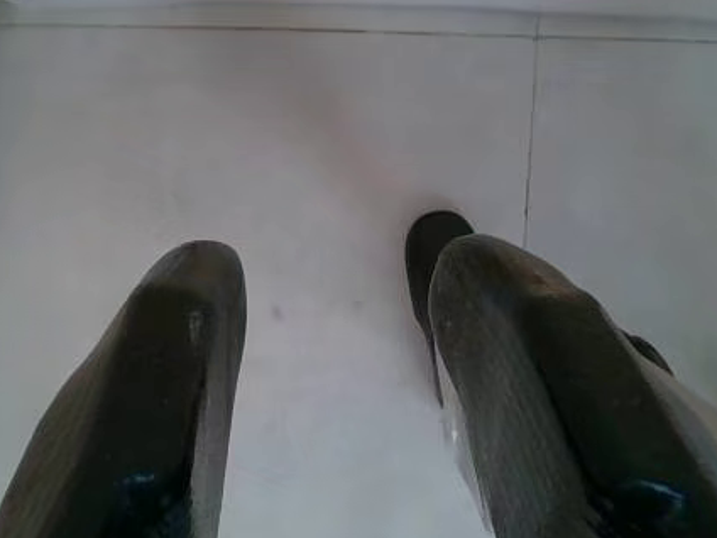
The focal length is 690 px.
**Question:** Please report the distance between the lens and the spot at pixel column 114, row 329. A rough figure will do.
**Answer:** Approximately 70 millimeters.

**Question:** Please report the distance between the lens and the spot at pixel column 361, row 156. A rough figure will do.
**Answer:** Approximately 640 millimeters.

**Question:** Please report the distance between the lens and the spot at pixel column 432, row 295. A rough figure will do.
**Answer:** Approximately 109 millimeters.

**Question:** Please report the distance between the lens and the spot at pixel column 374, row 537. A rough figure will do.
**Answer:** Approximately 665 millimeters.

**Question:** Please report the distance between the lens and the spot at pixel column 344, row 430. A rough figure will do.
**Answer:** Approximately 659 millimeters.

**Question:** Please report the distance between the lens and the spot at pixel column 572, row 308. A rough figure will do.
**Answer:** Approximately 75 millimeters.

